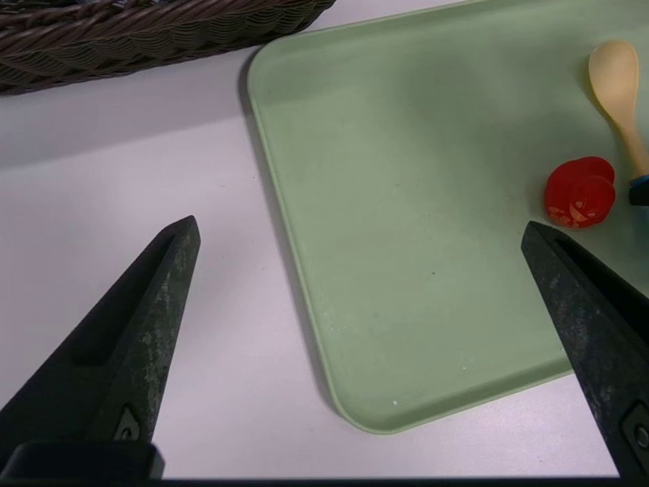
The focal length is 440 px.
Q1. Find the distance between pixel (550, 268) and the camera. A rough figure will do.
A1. Maybe 11 cm.

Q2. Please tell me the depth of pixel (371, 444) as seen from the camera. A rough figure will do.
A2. Its depth is about 27 cm.

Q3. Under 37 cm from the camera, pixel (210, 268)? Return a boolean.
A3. true

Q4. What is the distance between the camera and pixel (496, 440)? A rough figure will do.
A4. It's about 28 cm away.

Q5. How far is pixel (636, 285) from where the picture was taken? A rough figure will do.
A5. It's roughly 30 cm from the lens.

